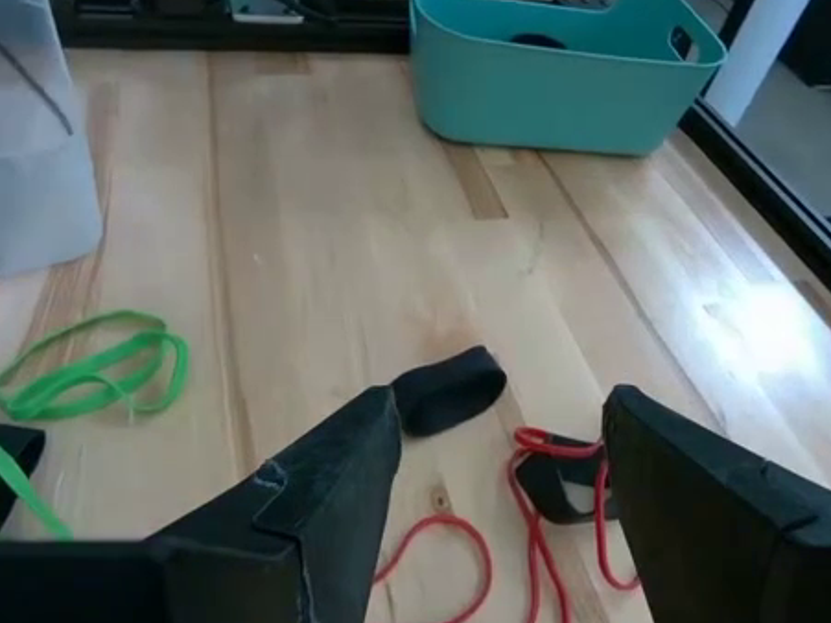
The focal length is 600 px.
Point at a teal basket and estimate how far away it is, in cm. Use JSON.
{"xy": [594, 96], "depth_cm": 37.9}
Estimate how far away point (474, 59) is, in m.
0.350
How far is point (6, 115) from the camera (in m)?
0.345
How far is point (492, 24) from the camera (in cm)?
46.6
